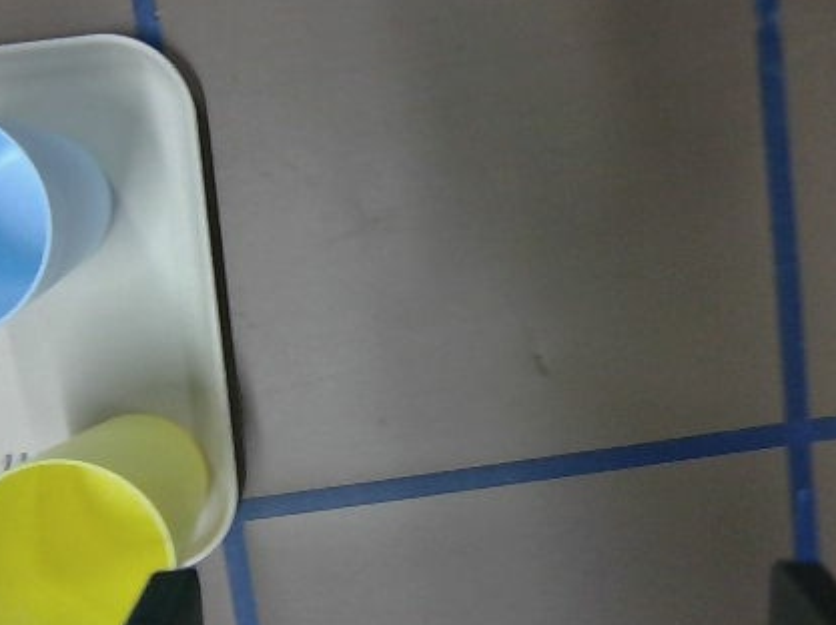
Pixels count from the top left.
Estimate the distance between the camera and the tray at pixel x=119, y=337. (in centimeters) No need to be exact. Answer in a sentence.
The tray has a depth from the camera of 39 centimetres.
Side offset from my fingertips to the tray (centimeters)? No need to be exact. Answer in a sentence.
Seen from the wrist camera, the tray is offset from the fingertips by 13 centimetres to the left.
